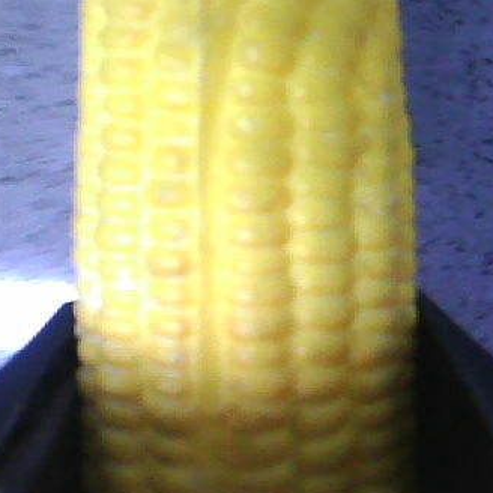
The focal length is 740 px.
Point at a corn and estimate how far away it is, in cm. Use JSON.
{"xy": [244, 226], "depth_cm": 8.2}
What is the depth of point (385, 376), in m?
0.087
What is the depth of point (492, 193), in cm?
20.2
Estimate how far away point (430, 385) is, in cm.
8.7
